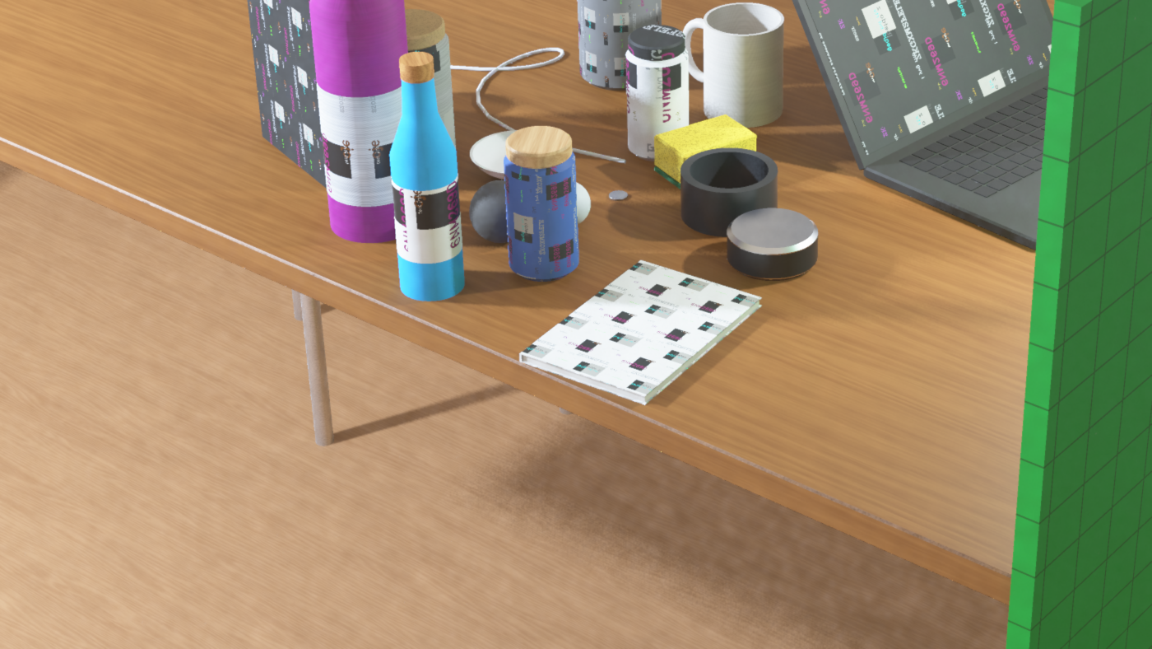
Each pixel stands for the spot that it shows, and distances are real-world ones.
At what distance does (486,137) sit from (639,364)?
447mm

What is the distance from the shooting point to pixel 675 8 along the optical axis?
9.140 ft

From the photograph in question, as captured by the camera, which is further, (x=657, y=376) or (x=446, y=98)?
(x=446, y=98)

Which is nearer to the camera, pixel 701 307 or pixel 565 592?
pixel 701 307

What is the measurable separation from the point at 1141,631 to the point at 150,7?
55.27 inches

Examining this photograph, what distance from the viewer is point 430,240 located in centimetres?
220.7

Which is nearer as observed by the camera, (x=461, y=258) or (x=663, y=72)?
(x=461, y=258)

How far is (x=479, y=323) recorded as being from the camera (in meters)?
2.204

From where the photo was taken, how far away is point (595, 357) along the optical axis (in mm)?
2129

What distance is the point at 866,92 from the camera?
95.58 inches

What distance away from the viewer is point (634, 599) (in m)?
3.363

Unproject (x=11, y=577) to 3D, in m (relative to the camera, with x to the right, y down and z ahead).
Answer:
(-0.801, 0.359, 3.452)

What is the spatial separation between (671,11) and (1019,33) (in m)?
0.422

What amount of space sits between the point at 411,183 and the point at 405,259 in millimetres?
84

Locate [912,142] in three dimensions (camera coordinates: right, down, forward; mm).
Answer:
(340, -184, 2455)

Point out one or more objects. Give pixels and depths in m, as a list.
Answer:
- jar [655,86]: 2.413 m

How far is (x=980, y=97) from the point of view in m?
2.516

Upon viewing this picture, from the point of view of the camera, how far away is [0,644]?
10.902 feet
